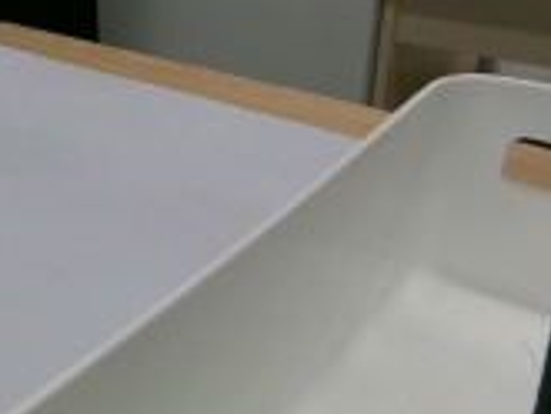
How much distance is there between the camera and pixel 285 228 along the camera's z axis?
21.9 centimetres

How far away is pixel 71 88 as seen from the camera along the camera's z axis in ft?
1.806

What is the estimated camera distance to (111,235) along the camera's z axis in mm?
372

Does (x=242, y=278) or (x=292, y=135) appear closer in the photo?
(x=242, y=278)

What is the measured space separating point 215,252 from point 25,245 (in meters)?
0.098

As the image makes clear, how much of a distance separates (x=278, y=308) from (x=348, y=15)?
143.2cm

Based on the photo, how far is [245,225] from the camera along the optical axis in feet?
1.269

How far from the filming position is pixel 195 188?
0.418 m

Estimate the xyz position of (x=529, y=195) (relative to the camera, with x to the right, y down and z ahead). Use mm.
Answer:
(98, -4, 319)

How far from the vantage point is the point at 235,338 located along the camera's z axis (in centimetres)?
21.3

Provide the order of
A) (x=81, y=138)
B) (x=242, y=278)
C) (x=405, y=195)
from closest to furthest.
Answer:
(x=242, y=278) → (x=405, y=195) → (x=81, y=138)

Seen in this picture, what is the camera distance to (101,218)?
38.5 centimetres

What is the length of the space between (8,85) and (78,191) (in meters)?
0.194

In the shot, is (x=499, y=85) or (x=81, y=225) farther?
(x=81, y=225)

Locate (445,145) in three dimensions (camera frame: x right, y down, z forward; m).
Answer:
(0.066, -0.024, 0.317)

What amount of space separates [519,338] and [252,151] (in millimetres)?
204

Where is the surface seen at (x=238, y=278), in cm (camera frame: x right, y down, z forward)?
(-1.1, 2.0, 20.2)

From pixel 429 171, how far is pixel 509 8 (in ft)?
4.042

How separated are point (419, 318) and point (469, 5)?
1.266 metres

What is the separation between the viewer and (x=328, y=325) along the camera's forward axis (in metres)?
0.278

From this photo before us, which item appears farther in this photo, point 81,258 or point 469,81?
point 81,258

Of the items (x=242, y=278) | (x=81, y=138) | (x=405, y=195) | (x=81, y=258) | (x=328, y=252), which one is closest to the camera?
(x=242, y=278)

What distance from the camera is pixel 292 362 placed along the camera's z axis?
25.6 cm
